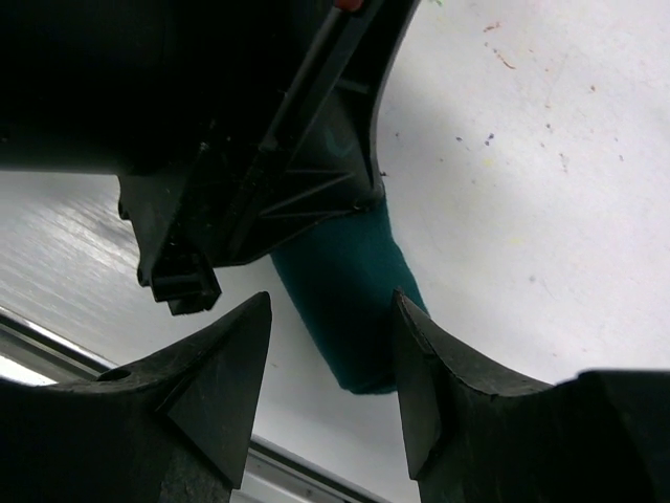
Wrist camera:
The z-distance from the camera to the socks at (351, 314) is fifteen centimetres.
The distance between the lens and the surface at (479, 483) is six centimetres.
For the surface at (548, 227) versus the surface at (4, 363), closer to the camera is the surface at (4, 363).
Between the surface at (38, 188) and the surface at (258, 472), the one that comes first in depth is the surface at (38, 188).
